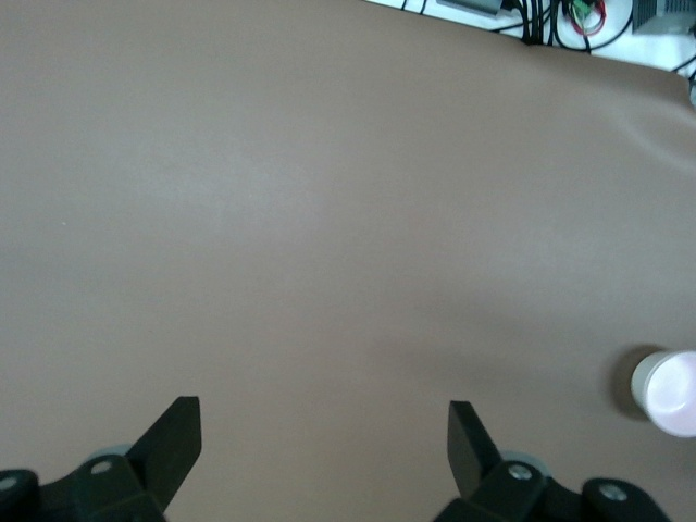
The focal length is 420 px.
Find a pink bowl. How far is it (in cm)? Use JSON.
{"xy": [669, 393], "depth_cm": 61.5}
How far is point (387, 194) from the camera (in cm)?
62.6
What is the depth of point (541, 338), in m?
0.63
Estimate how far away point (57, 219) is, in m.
0.63
